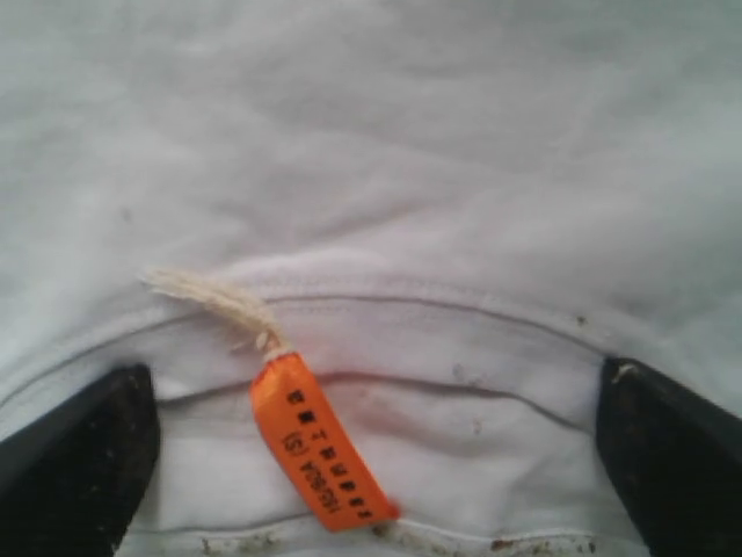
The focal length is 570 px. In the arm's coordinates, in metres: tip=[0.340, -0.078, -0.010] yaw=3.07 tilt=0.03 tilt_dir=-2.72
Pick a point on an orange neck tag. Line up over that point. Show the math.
Orange neck tag: at (311, 456)
Where the gripper would land: (376, 396)
Error right in the image ≈ -0.013 m
Error up in the image ≈ -0.003 m
Image right, in the arm's axes = (cos(yaw), sin(yaw)) = (cos(3.07), sin(3.07)) = (-0.997, 0.072)
Image up, in the arm's axes = (-sin(yaw), cos(yaw)) = (-0.072, -0.997)
Move = error right * image right + error up * image up = -0.013 * (-0.997, 0.072) + (-0.003) * (-0.072, -0.997) = (0.013, 0.002) m
New position = tip + move = (0.340, -0.078) + (0.013, 0.002) = (0.353, -0.076) m
Length of the move = sqrt(0.013^2 + 0.002^2) = 0.013 m
Lined up already (within 0.02 m)? 0.013 < 0.02, so yes
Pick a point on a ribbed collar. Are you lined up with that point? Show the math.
Ribbed collar: at (487, 319)
Where the gripper would land: (376, 396)
Error right in the image ≈ 0.023 m
Error up in the image ≈ 0.018 m
Image right, in the arm's axes = (cos(yaw), sin(yaw)) = (cos(3.07), sin(3.07)) = (-0.997, 0.072)
Image up, in the arm's axes = (-sin(yaw), cos(yaw)) = (-0.072, -0.997)
Move = error right * image right + error up * image up = 0.023 * (-0.997, 0.072) + 0.018 * (-0.072, -0.997) = (-0.024, -0.016) m
New position = tip + move = (0.340, -0.078) + (-0.024, -0.016) = (0.316, -0.094) m
Length of the move = sqrt((-0.024)^2 + (-0.016)^2) = 0.029 m
Lined up (within 0.02 m)? 0.029 >= 0.02, so no
